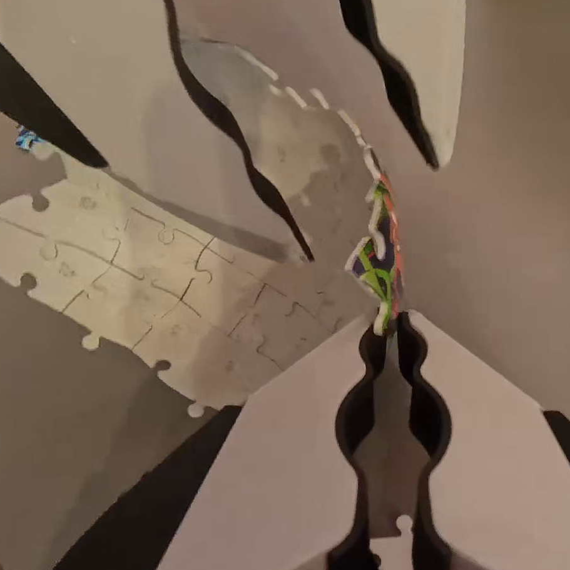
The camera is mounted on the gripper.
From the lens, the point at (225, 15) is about 30.1 centimeters away.
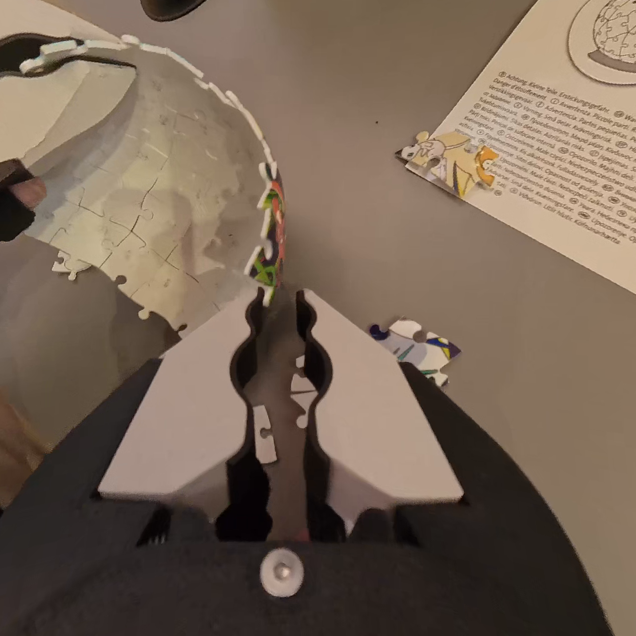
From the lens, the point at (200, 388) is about 8.3 centimeters away.
